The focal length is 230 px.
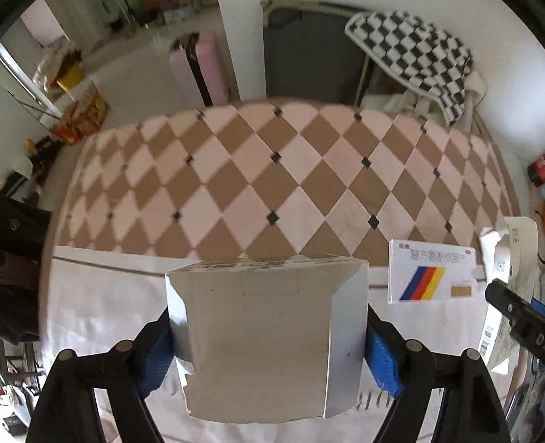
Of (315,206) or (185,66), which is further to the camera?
(185,66)

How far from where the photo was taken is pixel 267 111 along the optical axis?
356mm

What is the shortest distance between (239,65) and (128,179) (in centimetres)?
96.4

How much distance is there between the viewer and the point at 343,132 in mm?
333

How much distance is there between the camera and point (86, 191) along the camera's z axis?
1.105 ft

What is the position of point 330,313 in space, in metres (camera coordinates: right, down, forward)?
(0.023, 0.036, 0.083)

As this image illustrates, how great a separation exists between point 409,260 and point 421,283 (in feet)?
0.115

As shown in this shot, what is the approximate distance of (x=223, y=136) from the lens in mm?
344

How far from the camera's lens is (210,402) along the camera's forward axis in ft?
0.238

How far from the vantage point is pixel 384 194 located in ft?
0.972

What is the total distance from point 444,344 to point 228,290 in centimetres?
32.7

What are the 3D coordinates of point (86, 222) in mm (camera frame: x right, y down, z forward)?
(-337, -4, 316)

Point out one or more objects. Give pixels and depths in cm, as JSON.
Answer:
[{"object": "worktop", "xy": [266, 175], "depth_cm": 31.5}, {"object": "plain white carton", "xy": [266, 337], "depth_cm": 7.9}]

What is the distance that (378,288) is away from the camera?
0.257m

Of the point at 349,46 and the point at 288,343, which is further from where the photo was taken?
the point at 349,46

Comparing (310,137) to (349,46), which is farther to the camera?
(349,46)

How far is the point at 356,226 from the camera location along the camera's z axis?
0.934 ft

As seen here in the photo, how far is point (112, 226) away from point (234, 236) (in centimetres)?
21.3
